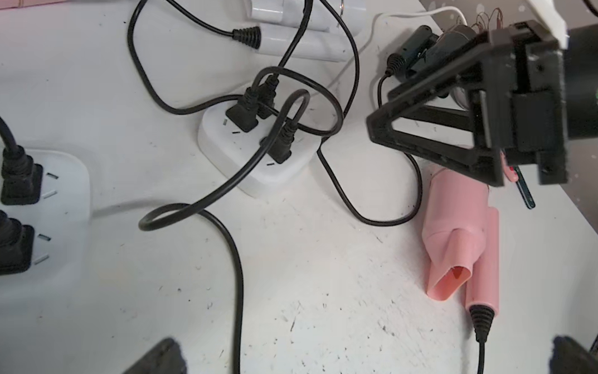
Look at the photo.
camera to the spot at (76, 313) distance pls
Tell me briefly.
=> About 28.6 cm from the camera.
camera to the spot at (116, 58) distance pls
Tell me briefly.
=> About 38.6 cm from the camera.
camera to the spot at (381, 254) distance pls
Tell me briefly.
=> About 38.5 cm from the camera.
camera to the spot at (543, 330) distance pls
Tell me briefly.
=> About 41.0 cm from the camera.
